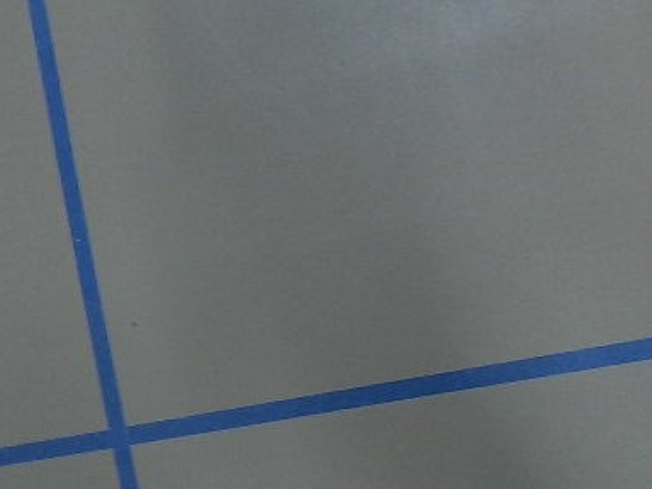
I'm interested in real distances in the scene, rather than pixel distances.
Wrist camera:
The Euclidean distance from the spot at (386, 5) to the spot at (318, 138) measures 7.3 centimetres.
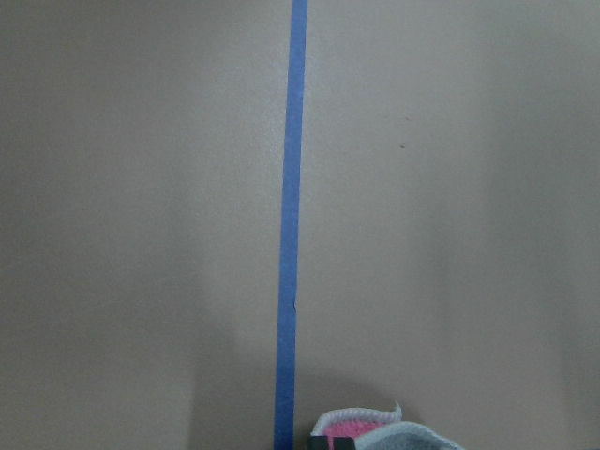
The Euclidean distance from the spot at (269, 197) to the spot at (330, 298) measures 6.4 centimetres.
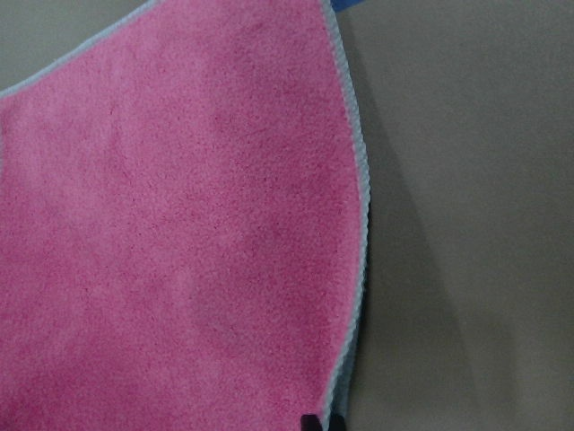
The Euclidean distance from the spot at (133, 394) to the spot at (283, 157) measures 15.7 centimetres.
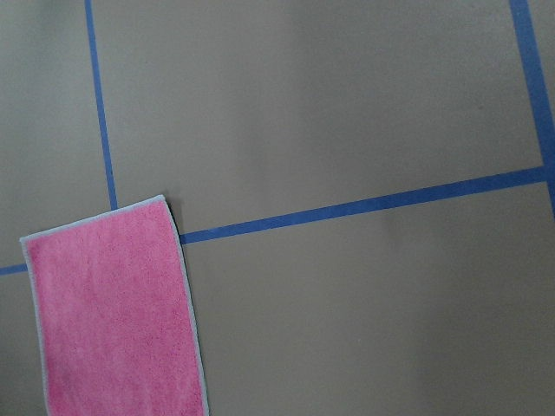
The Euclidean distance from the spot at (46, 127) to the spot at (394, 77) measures 41.9 centimetres.
